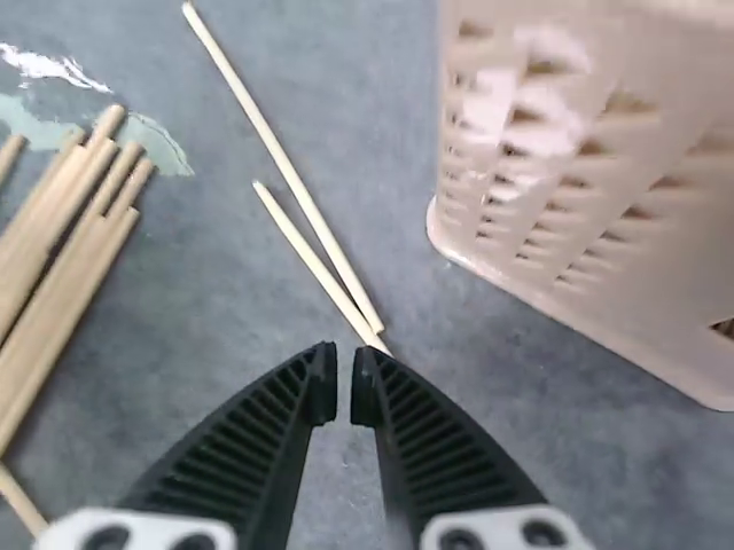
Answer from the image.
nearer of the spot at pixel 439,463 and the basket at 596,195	The spot at pixel 439,463
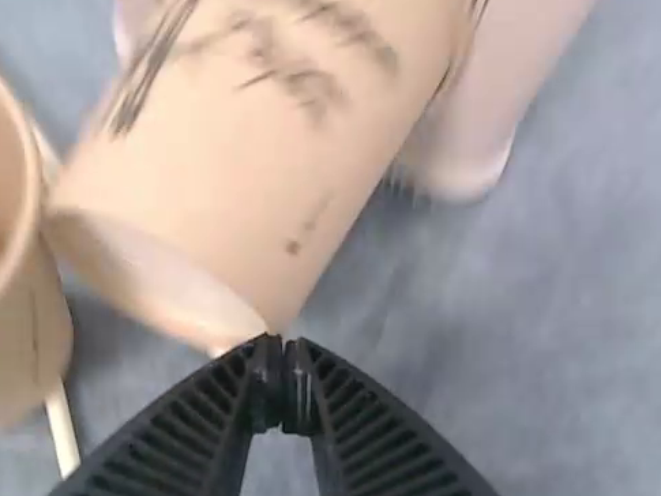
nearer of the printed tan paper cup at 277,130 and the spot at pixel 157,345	The printed tan paper cup at 277,130
